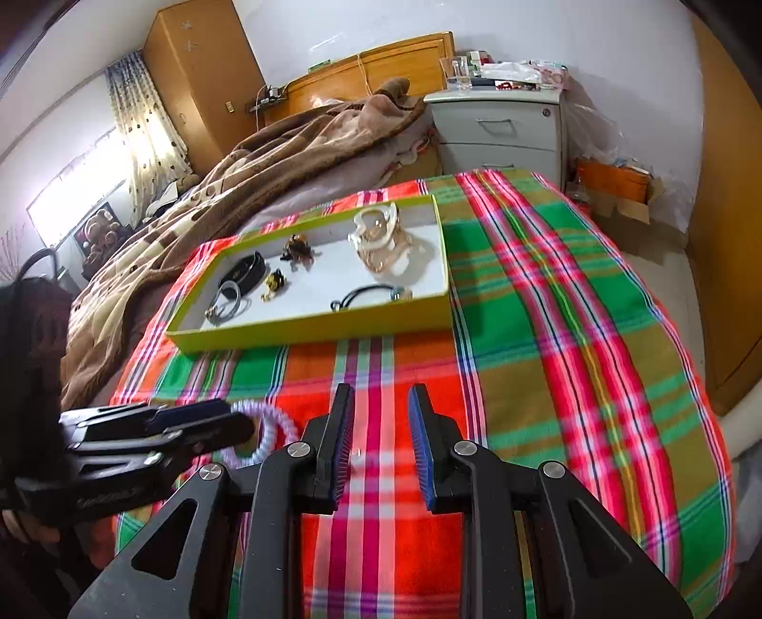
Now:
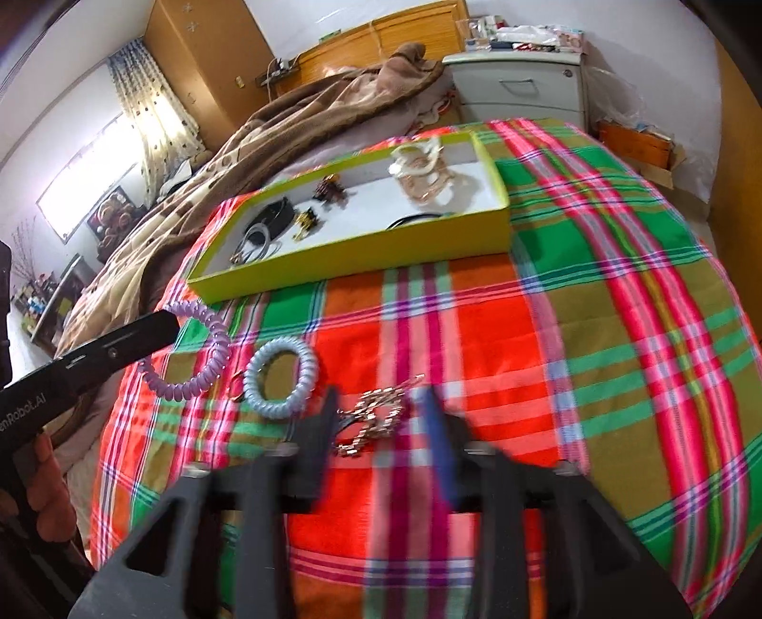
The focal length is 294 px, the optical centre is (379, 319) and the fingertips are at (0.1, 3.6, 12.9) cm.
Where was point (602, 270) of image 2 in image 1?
[540, 346]
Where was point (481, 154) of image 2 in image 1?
[438, 221]
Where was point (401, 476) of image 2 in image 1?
[339, 526]
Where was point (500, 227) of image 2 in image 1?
[442, 308]
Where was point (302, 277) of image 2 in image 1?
[267, 341]
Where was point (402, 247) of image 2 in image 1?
[352, 324]
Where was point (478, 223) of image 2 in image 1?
[420, 307]
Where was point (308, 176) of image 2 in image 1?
[279, 232]
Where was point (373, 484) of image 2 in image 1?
[318, 530]
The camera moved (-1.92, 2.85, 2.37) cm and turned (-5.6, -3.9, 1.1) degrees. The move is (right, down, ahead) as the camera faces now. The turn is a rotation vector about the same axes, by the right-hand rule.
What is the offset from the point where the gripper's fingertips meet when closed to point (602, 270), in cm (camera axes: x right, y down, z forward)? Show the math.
Match in image 1: (540, 346)
Lens distortion: too large to triangulate
Estimated depth ≈ 13.6 cm
Right of the camera ≈ 13.3 cm
Down from the camera ≈ -2.9 cm
From the fingertips = (right, down, depth) - fingertips = (13.3, -2.9, 13.6) - (0.1, 3.6, 12.9) = (13.2, -6.5, 0.7) cm
Between the fingers? no
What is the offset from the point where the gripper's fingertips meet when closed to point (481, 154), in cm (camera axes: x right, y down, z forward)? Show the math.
Match in image 1: (438, 221)
Lens distortion: too large to triangulate
Estimated depth ≈ 20.8 cm
Right of the camera ≈ 8.7 cm
Down from the camera ≈ -14.0 cm
From the fingertips = (right, down, depth) - fingertips = (8.7, -14.0, 20.8) - (0.1, 3.6, 12.9) = (8.6, -17.6, 7.9) cm
Between the fingers? no
